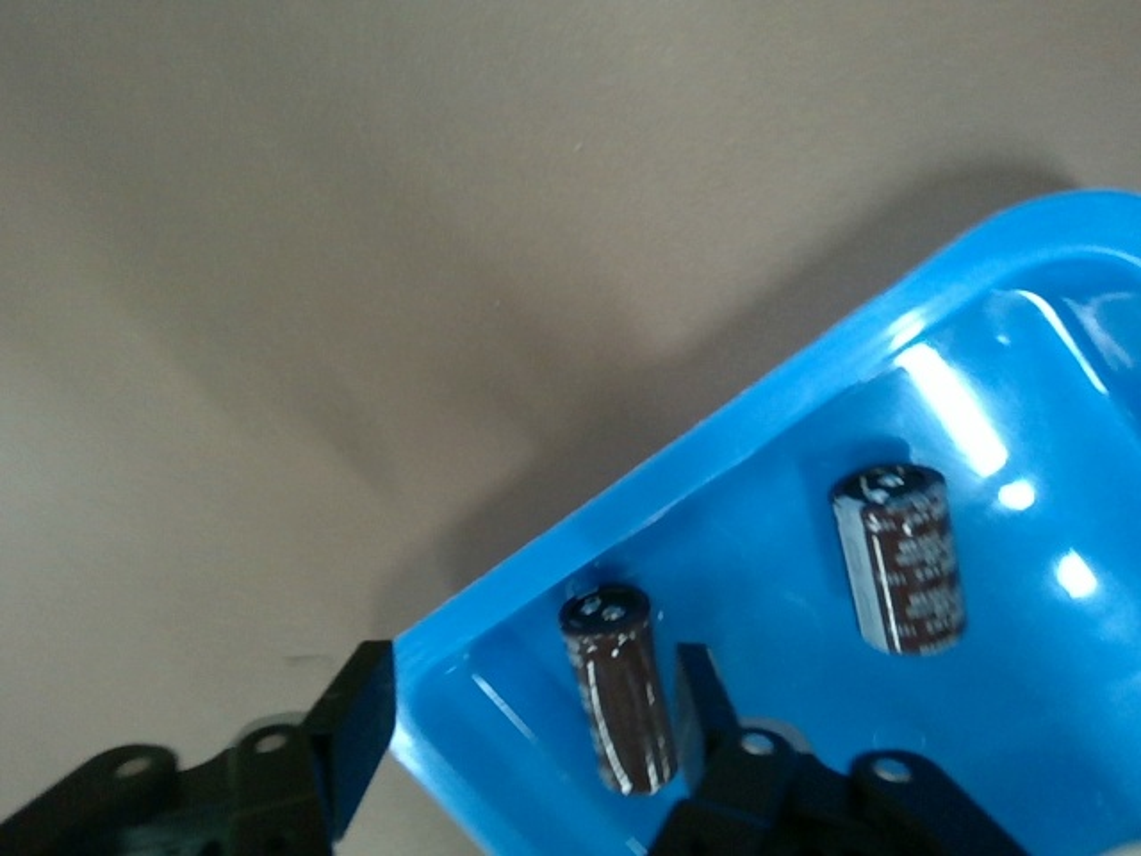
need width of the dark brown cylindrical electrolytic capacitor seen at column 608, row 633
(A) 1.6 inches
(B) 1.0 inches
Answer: B
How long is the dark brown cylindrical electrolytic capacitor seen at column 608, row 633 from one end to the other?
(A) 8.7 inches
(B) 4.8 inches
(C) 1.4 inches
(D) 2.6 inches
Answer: D
